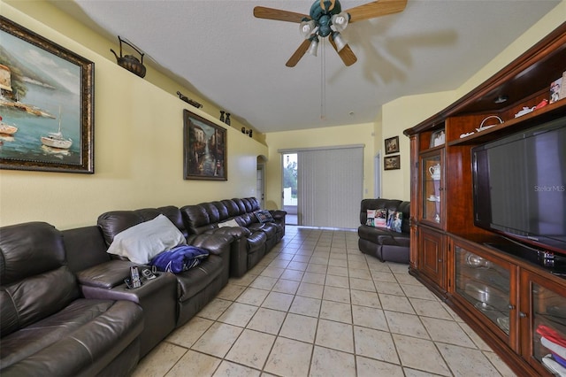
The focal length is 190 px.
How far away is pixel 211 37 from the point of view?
2.18m

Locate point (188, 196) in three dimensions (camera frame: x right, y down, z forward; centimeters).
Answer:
(-157, 13, 321)

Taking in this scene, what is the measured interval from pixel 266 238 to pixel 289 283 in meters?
0.97

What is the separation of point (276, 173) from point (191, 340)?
5065 millimetres

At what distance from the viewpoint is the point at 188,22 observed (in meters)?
1.99

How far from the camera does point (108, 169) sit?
81.4 inches

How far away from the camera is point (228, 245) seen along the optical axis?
237 cm

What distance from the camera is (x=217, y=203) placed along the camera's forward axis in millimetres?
3520

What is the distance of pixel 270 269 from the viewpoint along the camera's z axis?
2918mm

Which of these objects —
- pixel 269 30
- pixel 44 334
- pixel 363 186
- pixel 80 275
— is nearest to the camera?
pixel 44 334

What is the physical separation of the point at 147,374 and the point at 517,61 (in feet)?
10.7

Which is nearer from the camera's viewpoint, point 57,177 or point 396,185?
point 57,177

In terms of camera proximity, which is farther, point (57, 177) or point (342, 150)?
point (342, 150)

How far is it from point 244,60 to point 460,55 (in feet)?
9.34

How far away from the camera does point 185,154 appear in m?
3.06

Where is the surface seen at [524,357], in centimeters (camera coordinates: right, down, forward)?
(158, 111, 126)

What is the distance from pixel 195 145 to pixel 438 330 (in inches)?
149

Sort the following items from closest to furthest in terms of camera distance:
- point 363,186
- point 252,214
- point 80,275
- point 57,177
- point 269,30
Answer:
point 80,275, point 57,177, point 269,30, point 252,214, point 363,186

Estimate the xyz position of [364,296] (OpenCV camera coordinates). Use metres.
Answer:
(0.94, 1.23, 2.21)

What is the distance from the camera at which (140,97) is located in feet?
7.79

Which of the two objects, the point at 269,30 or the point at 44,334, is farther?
the point at 269,30

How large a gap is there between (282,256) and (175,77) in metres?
3.47

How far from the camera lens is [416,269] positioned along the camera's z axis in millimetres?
2635
